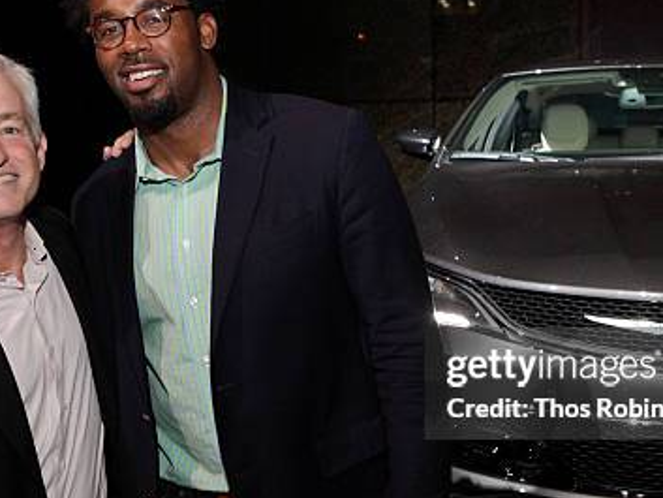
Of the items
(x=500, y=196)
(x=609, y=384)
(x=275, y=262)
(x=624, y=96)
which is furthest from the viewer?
(x=624, y=96)

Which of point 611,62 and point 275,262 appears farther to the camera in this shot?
point 611,62

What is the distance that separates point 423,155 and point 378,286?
106 inches

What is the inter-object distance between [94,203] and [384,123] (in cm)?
615

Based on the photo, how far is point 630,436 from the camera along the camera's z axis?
8.41 feet

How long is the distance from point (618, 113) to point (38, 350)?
3831 mm

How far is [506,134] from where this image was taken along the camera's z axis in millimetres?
4200

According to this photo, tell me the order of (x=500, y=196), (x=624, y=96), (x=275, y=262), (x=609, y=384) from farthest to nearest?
(x=624, y=96)
(x=500, y=196)
(x=609, y=384)
(x=275, y=262)

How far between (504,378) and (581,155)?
1.34 metres

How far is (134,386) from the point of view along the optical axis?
1.58 meters

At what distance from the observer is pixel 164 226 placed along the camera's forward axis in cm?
159

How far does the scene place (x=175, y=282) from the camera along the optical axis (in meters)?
1.56

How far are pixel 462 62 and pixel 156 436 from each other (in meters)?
6.35

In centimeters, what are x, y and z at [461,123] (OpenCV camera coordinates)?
(56, -55, 407)

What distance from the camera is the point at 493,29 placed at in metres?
7.44

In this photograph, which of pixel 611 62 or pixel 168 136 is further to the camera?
pixel 611 62

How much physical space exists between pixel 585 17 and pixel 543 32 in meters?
0.33

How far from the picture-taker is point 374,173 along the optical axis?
1502 mm

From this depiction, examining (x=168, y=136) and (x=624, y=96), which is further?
(x=624, y=96)

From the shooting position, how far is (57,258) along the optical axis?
1669mm

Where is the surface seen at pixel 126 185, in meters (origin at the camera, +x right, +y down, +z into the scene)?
(-0.37, -0.11, 1.67)

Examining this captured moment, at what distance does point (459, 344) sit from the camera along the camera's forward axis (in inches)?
109

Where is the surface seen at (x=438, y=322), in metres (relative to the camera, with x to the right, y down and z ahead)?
(0.32, 0.22, 2.81)
